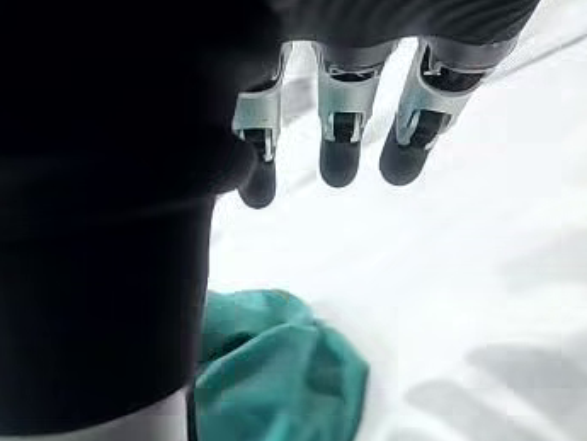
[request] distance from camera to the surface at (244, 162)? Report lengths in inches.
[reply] 2.8 in
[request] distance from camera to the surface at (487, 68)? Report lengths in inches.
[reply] 5.2 in
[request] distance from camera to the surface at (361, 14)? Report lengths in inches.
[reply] 4.0 in
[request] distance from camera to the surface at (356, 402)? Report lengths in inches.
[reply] 8.5 in
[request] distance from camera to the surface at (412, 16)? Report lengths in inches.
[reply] 4.1 in
